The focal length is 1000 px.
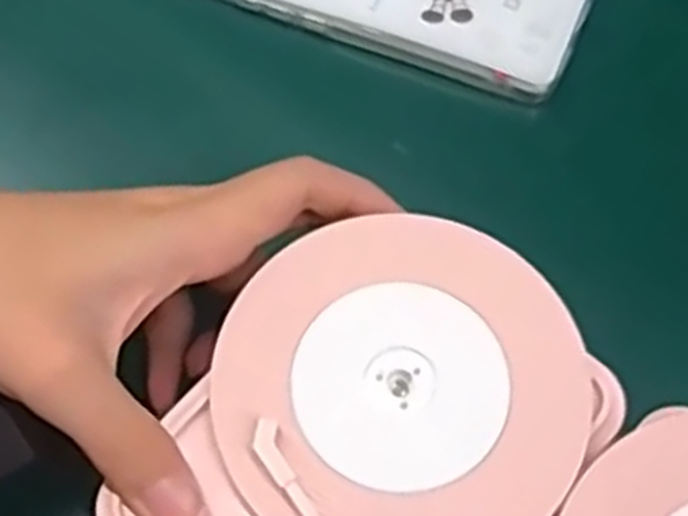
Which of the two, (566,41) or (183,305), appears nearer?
(183,305)

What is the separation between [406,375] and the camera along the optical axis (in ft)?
0.911

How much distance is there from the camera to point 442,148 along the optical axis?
0.367 metres

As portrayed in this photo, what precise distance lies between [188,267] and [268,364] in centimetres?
3.5

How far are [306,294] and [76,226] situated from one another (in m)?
0.066

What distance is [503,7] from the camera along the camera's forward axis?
37.8cm

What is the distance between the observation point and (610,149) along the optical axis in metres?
0.364

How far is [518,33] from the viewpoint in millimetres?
374

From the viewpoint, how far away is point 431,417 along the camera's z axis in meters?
0.272

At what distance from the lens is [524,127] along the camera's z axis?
1.203 ft

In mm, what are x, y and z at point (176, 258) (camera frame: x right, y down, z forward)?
(-46, 0, 275)

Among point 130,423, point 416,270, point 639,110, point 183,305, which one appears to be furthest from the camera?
point 639,110

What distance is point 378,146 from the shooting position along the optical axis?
14.52 inches

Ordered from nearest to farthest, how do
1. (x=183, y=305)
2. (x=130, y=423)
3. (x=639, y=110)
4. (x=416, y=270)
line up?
(x=130, y=423)
(x=416, y=270)
(x=183, y=305)
(x=639, y=110)

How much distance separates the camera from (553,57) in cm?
37.1

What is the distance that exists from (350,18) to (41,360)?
0.632ft

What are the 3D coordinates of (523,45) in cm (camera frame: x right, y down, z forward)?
(6.7, -8.0, 37.2)

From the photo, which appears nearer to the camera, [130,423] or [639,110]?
[130,423]

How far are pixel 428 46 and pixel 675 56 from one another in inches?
3.73

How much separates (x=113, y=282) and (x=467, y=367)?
9.9 centimetres

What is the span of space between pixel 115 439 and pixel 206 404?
0.100 ft

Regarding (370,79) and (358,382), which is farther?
(370,79)

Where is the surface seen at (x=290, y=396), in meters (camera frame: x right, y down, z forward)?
(-0.015, 0.037, 0.272)
